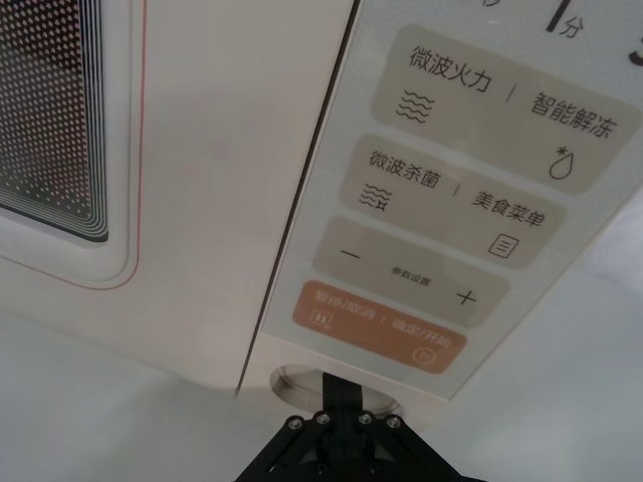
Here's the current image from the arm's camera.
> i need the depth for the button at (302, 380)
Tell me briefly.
Its depth is about 7 in.
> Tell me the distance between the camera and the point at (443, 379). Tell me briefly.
It's 6 in away.
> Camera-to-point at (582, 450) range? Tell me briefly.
10 in.
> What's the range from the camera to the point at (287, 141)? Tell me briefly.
The camera is 4 in from the point at (287, 141).
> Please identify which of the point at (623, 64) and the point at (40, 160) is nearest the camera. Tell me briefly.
It looks like the point at (623, 64) is nearer.
